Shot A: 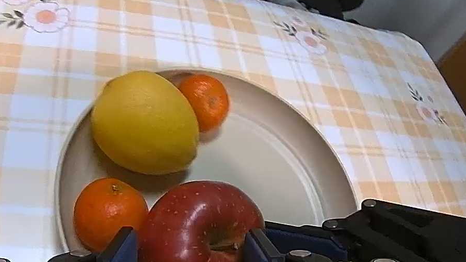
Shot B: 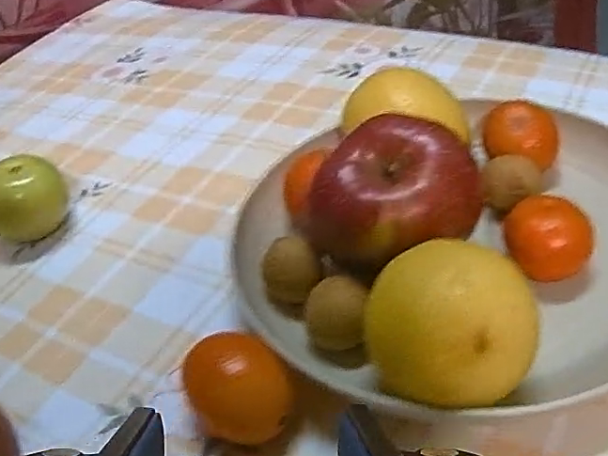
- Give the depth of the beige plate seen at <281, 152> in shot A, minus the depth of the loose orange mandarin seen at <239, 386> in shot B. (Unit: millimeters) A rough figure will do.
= 59
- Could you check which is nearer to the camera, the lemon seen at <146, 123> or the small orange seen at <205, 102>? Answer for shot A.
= lemon
